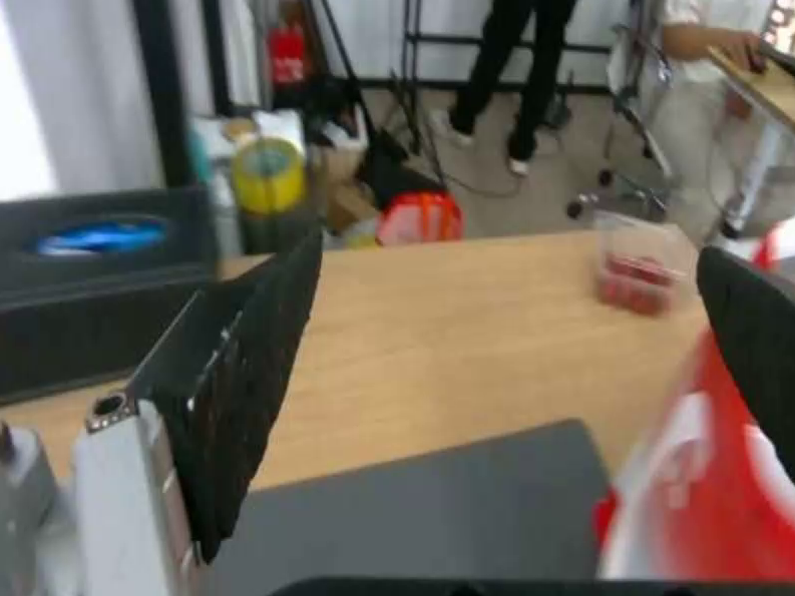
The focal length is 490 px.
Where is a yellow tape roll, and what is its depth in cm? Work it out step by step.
Pixel: (269, 163)
Opposite edges: (263, 139), (273, 213)
Apparent size = sqrt((273 - 263)^2 + (213 - 139)^2) = 75 px
Actual size ≈ 13.4 cm
Distance = focal length * actual size / apparent size = 490 * 13.4 / 75 = 87.5 cm
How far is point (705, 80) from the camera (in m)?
1.733
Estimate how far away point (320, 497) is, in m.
0.443
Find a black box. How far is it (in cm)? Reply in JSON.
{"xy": [75, 319], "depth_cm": 44.0}
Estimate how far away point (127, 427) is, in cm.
7.0
